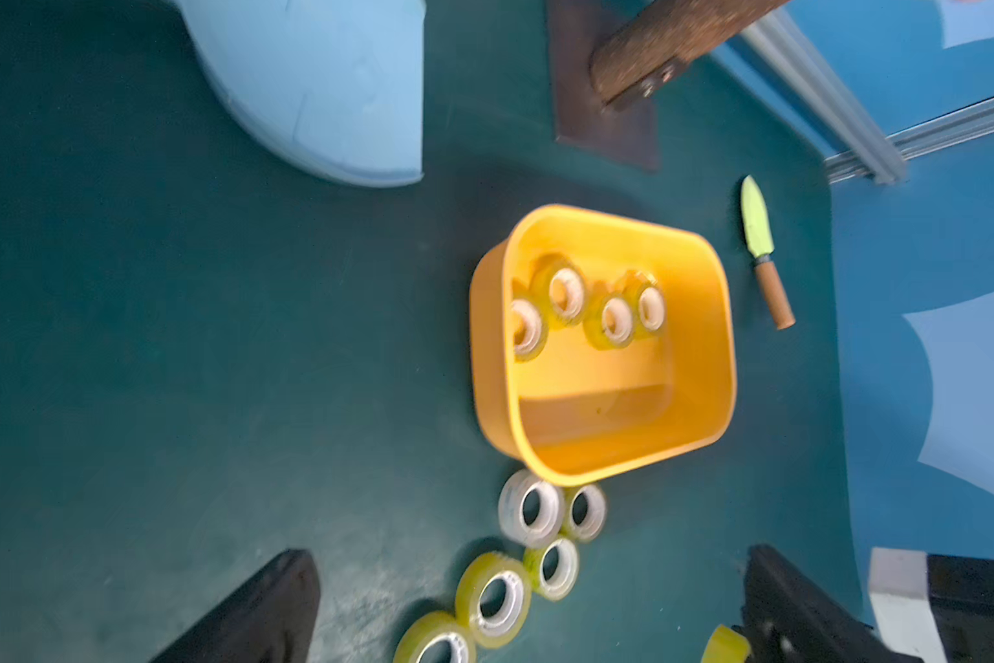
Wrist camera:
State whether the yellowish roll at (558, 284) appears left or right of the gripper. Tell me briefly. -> Easy: right.
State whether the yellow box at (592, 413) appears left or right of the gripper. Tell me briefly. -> Easy: right.
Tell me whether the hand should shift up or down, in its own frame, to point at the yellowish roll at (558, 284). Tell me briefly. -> Go down.
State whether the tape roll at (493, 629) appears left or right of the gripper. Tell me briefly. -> Easy: left.
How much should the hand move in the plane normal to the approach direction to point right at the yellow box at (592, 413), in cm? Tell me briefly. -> Move 5.0cm right and 14.7cm down.
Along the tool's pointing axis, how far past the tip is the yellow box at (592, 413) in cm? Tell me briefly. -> Roughly 21.3cm ahead of the tips.
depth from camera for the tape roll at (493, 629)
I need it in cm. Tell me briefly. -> Looks like 26.8cm.
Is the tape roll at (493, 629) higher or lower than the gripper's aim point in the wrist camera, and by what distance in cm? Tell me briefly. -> Around 20.1cm down, I think.
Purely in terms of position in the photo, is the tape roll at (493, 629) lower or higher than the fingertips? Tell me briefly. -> In the photo, the tape roll at (493, 629) appears lower than the fingertips.
